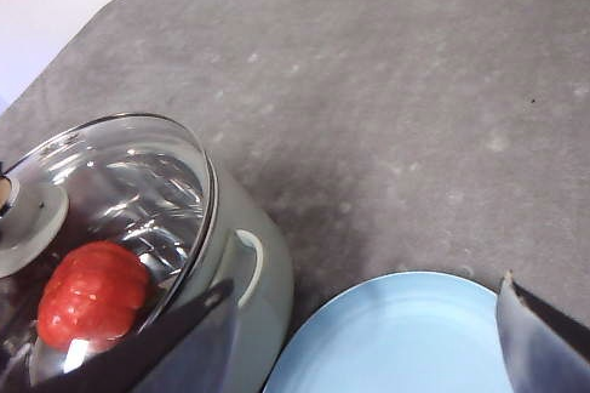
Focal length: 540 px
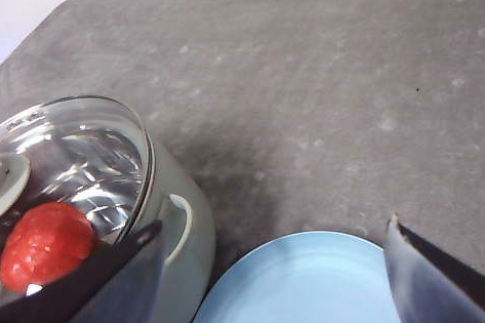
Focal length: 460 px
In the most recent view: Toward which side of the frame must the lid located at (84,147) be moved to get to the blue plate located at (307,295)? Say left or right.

right

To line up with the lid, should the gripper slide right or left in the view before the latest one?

left

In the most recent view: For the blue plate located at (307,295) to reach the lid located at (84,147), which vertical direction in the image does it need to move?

up

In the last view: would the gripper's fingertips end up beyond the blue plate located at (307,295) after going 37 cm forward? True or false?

true

